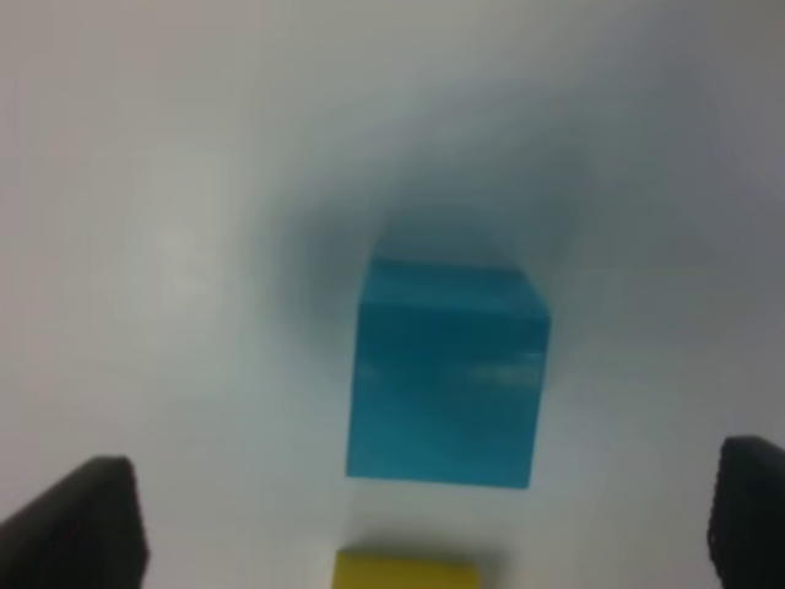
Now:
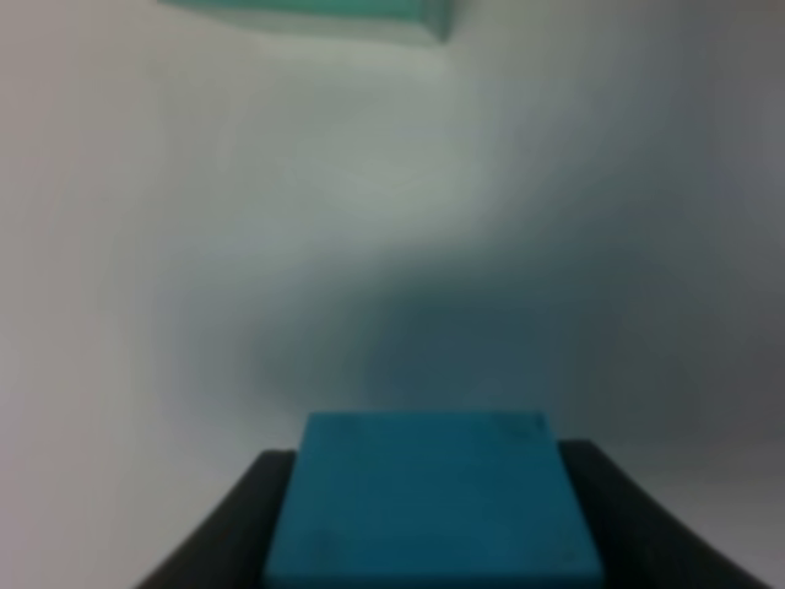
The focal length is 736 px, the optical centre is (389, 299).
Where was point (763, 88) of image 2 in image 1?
out of view
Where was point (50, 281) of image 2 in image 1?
out of view
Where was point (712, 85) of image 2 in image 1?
out of view
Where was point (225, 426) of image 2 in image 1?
out of view
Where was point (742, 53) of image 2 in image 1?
out of view
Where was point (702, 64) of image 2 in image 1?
out of view
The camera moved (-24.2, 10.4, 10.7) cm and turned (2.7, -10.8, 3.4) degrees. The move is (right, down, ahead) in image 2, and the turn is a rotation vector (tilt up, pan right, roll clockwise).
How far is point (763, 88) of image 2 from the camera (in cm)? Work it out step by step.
Same point in image 1: out of view, so can't triangulate
Estimated depth ≈ 13.4 cm
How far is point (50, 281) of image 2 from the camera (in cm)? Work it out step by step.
Same point in image 1: out of view, so can't triangulate
Estimated depth ≈ 17.6 cm
